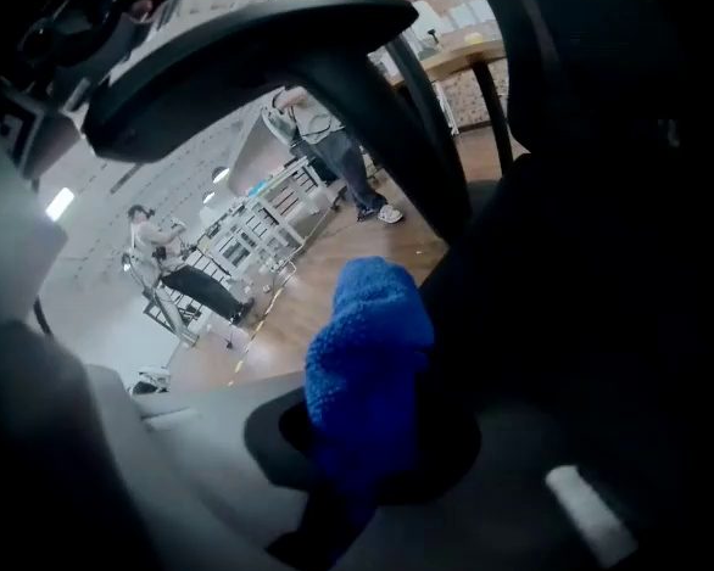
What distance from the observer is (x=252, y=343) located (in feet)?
4.126

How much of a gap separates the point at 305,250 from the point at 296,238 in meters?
0.249

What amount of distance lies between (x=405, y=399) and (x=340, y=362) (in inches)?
1.23

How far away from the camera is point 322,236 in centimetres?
180.8

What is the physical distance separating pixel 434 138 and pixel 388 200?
1.392 meters

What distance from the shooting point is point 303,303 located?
1248 mm

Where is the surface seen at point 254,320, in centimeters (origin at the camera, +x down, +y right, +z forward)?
(30.9, -87.7, 146.3)

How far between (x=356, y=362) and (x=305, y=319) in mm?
1128

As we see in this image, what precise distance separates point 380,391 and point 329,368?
0.072 feet

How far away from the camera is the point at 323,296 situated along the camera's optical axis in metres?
1.187

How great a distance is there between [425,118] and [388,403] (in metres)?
0.473

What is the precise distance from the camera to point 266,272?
1.985 metres

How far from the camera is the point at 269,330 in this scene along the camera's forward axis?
1.248m

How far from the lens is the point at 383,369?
0.069 metres

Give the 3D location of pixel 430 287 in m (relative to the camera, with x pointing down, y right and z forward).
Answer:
(0.002, 0.060, 0.143)

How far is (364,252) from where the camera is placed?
4.152 ft

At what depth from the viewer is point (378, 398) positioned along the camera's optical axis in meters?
0.066

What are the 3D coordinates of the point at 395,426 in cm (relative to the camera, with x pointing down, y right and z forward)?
(5.8, 1.5, 6.5)
